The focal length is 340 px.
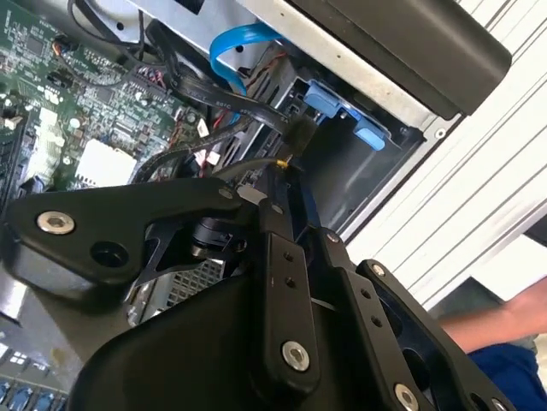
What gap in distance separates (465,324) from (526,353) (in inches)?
8.31

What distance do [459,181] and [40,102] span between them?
0.417 meters

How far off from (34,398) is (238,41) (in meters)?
0.395

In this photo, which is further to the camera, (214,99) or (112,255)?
(214,99)

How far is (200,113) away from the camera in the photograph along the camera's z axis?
1.003 ft

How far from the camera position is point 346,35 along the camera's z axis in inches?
5.38

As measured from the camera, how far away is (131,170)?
0.329 meters

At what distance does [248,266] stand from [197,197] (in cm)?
2.6

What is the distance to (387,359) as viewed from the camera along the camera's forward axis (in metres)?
0.074

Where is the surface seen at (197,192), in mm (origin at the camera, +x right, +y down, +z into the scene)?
(-23, -4, 104)

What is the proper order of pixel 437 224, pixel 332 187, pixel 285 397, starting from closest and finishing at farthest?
pixel 285 397 → pixel 332 187 → pixel 437 224

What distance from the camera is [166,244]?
0.322 feet

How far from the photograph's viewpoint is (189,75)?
0.124m

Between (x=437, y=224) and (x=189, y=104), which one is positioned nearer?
(x=189, y=104)

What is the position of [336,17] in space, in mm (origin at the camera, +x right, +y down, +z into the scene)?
(25, -74, 133)

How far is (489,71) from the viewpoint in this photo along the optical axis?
14.4cm

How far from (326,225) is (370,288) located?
0.118 m

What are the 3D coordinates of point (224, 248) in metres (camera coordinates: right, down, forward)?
(-0.016, 0.015, 0.113)

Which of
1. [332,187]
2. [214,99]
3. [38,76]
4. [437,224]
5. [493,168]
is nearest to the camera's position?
[214,99]

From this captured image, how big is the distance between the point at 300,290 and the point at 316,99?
0.102 m

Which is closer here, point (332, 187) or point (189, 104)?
point (332, 187)

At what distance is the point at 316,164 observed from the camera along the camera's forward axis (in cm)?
27.7

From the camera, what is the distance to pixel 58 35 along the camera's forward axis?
0.888 feet
